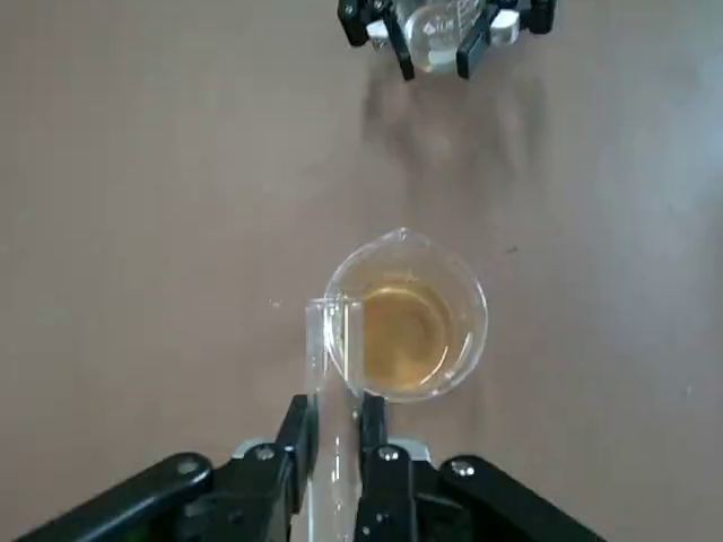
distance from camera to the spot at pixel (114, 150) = 33.5 cm
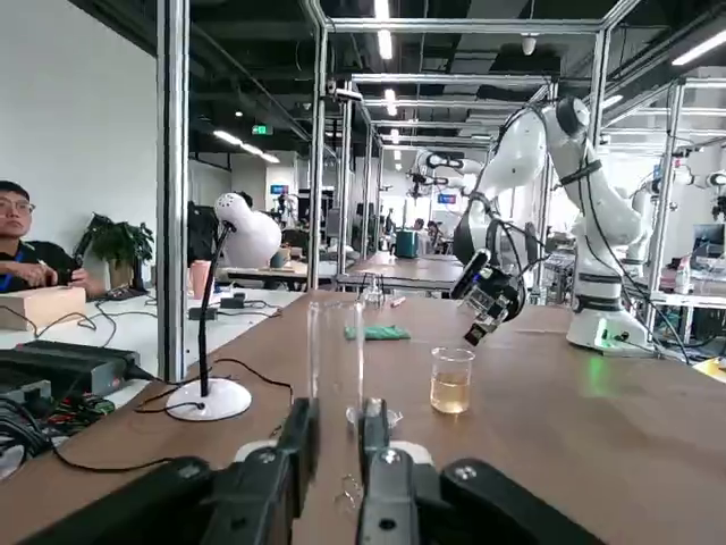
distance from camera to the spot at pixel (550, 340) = 130.5 cm
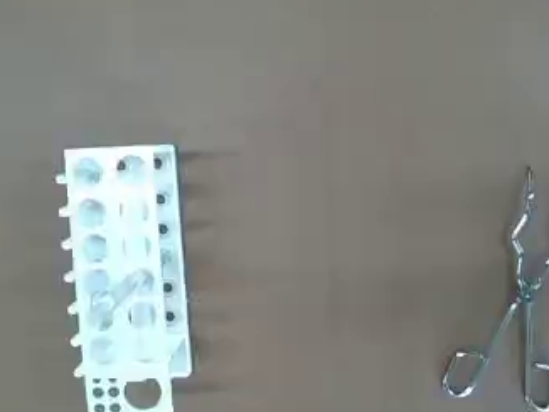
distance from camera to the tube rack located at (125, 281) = 52.3 cm
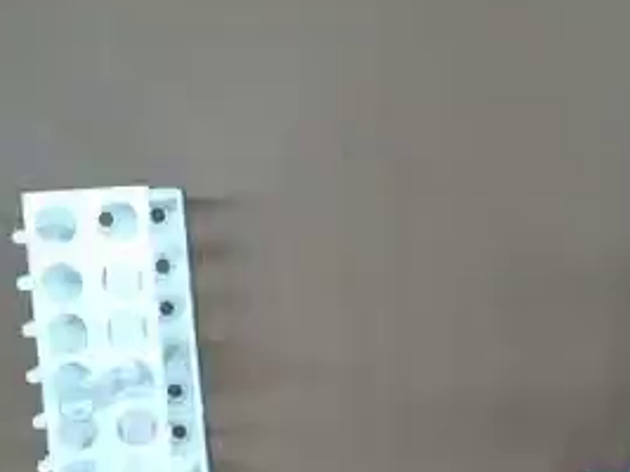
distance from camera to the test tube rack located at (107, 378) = 52.0 cm
